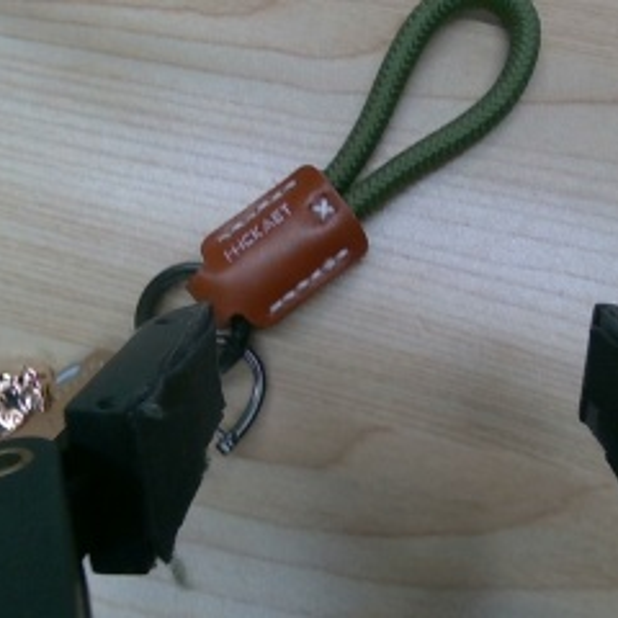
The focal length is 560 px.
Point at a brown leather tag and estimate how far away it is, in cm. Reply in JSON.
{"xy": [287, 245], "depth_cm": 12.2}
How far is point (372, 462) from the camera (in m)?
0.13
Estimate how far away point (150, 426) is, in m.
0.07
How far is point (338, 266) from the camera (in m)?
0.12
